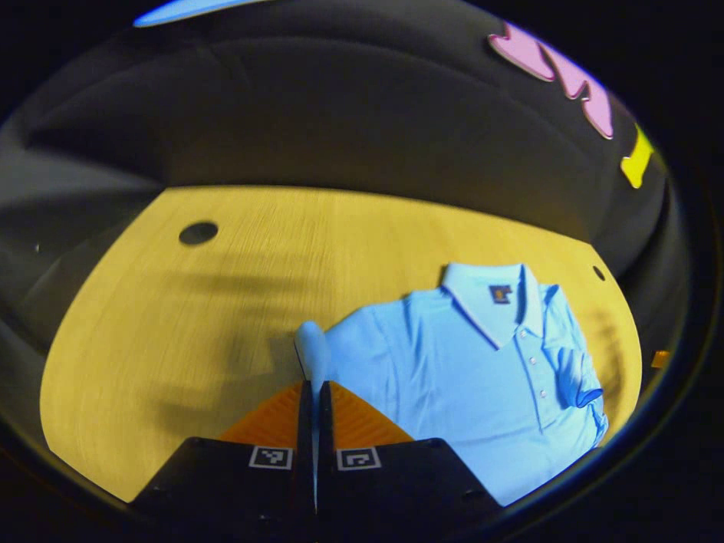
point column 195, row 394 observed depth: 0.139 metres
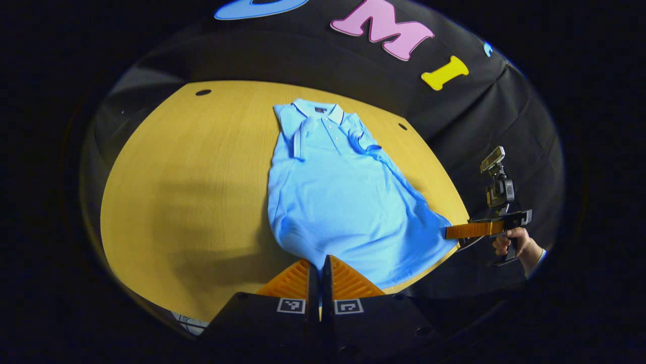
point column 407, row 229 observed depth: 0.290 metres
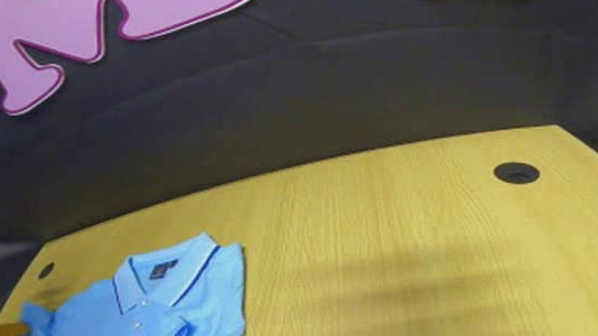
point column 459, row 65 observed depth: 0.436 metres
